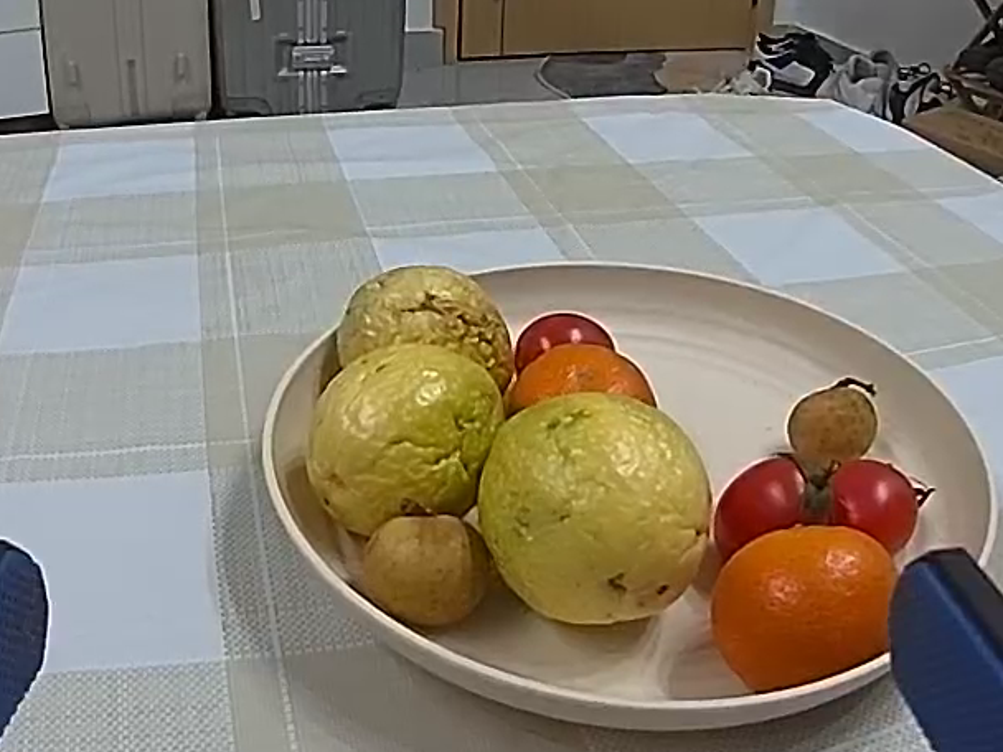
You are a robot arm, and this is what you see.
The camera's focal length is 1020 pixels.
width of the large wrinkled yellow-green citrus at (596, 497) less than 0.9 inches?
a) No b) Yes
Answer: a) No
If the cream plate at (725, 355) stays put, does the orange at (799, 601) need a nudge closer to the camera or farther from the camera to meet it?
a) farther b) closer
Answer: a) farther
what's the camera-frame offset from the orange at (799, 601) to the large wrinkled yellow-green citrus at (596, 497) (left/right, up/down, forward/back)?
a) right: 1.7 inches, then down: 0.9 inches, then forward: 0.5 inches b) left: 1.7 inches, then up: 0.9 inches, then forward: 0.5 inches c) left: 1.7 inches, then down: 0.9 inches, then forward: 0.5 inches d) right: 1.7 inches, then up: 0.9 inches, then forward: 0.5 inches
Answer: b) left: 1.7 inches, then up: 0.9 inches, then forward: 0.5 inches
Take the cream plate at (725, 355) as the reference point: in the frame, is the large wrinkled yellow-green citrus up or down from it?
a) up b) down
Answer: b) down
